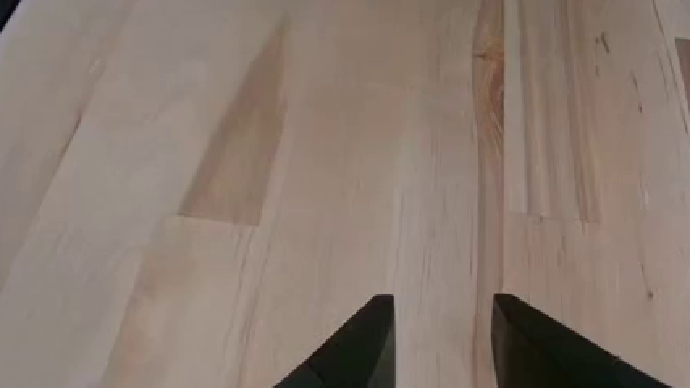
How far into the scene is the surface at (92, 50), counting from the camera? Round it.
0.25 m

Which is at less depth: the surface at (188, 178) or the surface at (155, 354)?
the surface at (155, 354)

From where the camera is, is the surface at (635, 219) the more distant one compared to the surface at (298, 101)?
no

How far is the surface at (540, 156) from where the picture was taken? Round it.
0.21 m

Camera distance of the surface at (322, 50)? Round it.
0.24 m

